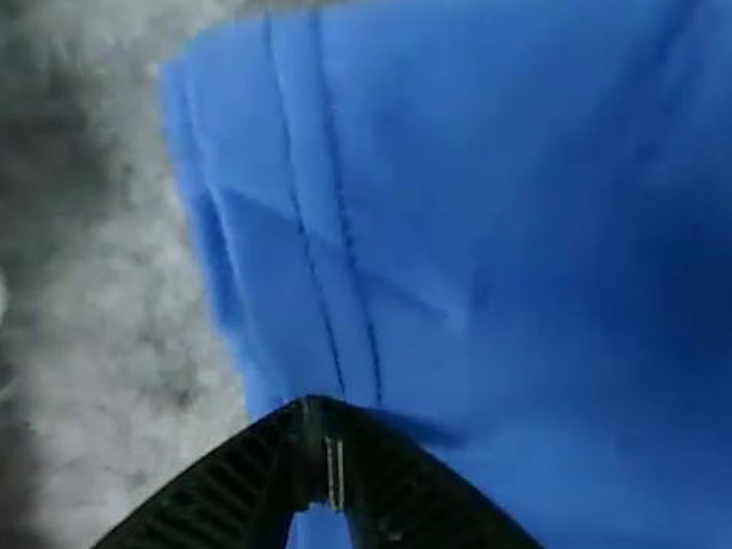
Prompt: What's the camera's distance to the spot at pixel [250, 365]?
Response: roughly 12.8 cm

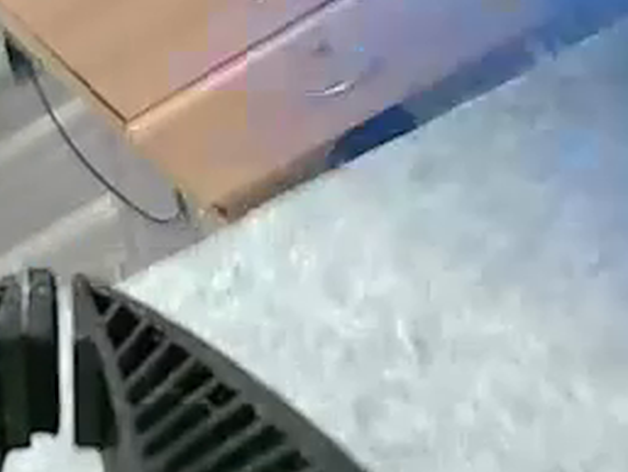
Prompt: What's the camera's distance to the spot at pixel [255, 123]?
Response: roughly 149.8 cm

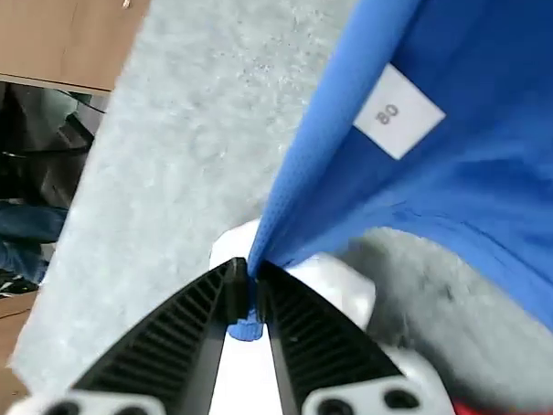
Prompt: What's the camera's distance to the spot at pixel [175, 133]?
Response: roughly 32.7 cm

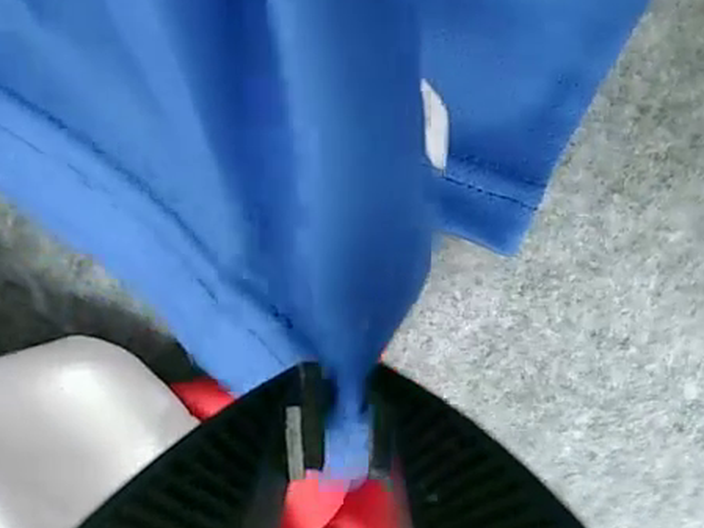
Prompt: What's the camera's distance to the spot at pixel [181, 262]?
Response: roughly 17.5 cm

